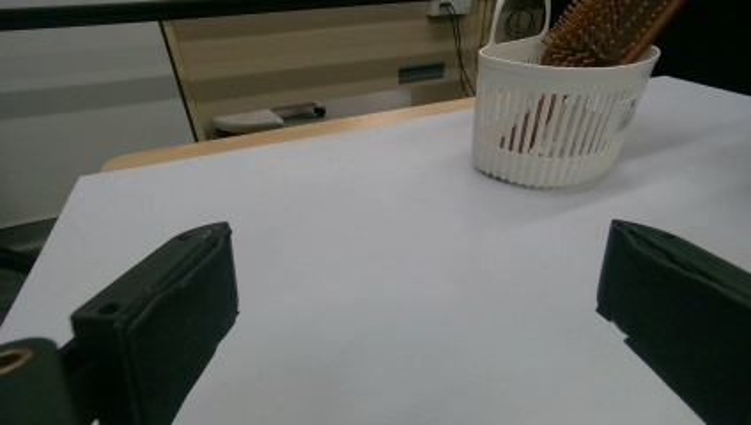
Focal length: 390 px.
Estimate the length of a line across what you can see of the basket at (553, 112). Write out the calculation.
Actual span ~ 13.0 cm
Edges: (478, 71), (625, 132)
Span in the image = sqrt((625 - 478)**2 + (132 - 71)**2) = 159 px
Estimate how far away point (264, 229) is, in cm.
28.9
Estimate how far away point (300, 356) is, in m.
0.196
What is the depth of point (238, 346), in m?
0.202
